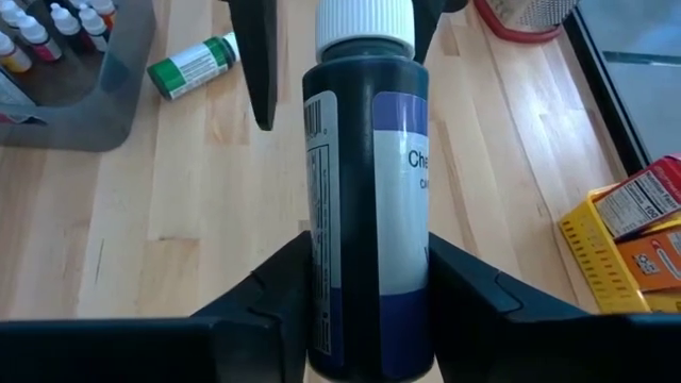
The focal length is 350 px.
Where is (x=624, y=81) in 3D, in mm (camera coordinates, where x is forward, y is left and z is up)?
(1746, -1458, 544)

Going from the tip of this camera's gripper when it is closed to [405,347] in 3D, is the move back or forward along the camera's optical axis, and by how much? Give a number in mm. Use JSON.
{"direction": "back", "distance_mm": 30}

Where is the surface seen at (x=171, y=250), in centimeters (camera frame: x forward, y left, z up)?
(29.7, 14.3, -5.4)

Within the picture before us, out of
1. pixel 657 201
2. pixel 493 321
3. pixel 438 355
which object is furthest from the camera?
pixel 657 201

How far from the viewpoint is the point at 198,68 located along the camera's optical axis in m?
0.336

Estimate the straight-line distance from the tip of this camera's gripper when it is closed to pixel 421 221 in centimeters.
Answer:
3.0

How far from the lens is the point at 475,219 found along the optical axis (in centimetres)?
36.0

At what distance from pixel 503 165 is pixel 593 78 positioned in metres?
0.209

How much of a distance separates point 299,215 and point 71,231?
19.2cm

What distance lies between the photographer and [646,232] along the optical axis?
0.298m

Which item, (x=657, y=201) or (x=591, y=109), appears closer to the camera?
(x=657, y=201)

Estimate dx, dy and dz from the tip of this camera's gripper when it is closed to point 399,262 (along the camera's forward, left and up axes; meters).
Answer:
(-0.031, -0.003, 0.002)

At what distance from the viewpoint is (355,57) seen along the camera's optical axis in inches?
3.16

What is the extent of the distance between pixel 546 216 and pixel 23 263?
49.1 cm

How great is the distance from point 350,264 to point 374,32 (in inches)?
2.20

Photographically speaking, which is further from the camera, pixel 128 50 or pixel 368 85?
pixel 128 50

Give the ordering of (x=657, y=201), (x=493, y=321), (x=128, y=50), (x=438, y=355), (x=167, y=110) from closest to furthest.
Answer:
(x=493, y=321), (x=438, y=355), (x=657, y=201), (x=128, y=50), (x=167, y=110)

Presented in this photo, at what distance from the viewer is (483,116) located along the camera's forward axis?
0.413m

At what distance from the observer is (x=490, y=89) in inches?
16.95

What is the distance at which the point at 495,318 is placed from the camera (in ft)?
0.198

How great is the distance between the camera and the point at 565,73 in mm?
465

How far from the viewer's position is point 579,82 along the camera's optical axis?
464mm

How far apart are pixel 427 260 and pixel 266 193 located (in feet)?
0.859

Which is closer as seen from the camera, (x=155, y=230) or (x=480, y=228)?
(x=155, y=230)

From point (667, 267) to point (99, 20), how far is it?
1.779 ft

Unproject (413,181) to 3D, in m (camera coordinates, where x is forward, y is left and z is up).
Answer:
(0.081, -0.018, 0.002)

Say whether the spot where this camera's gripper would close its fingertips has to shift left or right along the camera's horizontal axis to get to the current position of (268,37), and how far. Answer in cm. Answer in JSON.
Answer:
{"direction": "left", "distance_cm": 3.3}
